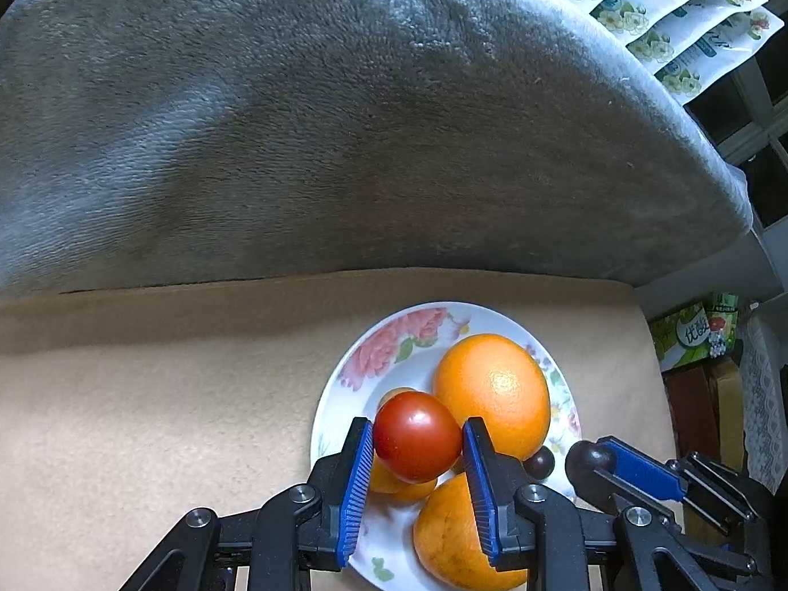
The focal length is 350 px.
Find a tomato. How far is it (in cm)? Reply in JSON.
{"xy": [417, 436], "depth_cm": 11.0}
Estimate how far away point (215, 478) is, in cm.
14.8
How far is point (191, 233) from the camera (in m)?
0.137
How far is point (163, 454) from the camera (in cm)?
13.9
